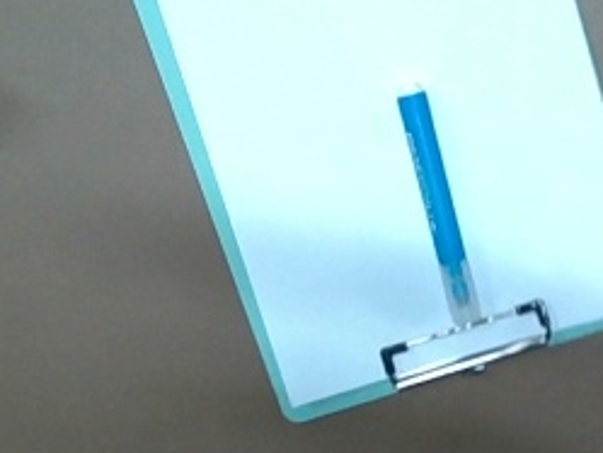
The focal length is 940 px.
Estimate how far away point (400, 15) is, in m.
0.494
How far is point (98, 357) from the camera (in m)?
0.535
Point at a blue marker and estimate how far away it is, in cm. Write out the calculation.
Location: (412, 105)
Edge pixels: (409, 86), (468, 323)
Span in pixels = sqrt((468 - 409)^2 + (323 - 86)^2) = 244 px
Physical span ≈ 13.3 cm
Depth = focal length * physical span / span in pixels = 940 * 13.3 / 244 = 51.2 cm
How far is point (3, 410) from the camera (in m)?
0.542
